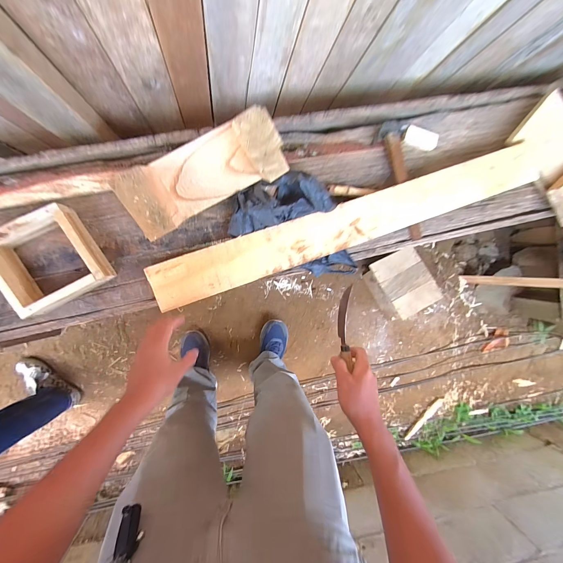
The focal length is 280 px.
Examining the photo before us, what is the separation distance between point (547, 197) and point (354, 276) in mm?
696

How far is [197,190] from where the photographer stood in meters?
0.56

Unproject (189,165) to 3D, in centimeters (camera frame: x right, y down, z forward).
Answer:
(-18.0, -22.6, 54.2)

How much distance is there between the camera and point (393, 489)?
37.1cm

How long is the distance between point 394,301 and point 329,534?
0.92 metres

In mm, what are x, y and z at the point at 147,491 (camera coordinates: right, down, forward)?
(-250, 389, 516)

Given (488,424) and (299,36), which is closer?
(299,36)

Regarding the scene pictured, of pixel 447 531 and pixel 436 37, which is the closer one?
pixel 436 37

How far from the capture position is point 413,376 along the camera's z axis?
4.707 ft

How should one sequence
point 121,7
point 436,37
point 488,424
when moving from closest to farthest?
point 121,7, point 436,37, point 488,424

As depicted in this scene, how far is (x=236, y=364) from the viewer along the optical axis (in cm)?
122.7

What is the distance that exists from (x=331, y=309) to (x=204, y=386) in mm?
628

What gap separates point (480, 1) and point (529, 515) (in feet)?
5.31

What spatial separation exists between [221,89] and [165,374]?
63.7 cm

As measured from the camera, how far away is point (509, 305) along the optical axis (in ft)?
4.84

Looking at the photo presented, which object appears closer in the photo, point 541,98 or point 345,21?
point 345,21

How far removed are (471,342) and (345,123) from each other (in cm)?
143.5

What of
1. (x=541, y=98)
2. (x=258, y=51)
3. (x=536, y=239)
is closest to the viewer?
(x=258, y=51)

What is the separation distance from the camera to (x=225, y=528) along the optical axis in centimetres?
40.5

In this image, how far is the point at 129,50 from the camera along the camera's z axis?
482 millimetres

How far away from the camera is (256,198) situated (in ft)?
1.86

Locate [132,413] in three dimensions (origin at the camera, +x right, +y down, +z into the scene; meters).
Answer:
(-0.211, 0.186, 0.393)

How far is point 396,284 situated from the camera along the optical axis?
4.017 feet
